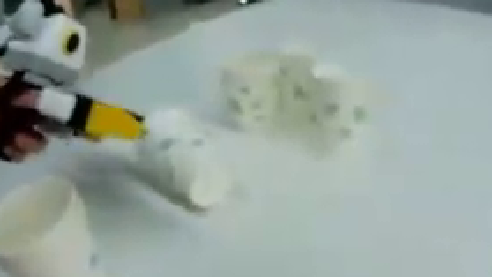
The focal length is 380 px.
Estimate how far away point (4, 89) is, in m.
0.27
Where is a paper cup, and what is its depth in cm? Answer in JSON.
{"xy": [249, 80], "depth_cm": 39.9}
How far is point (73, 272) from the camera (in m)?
0.20
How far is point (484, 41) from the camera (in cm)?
68.3
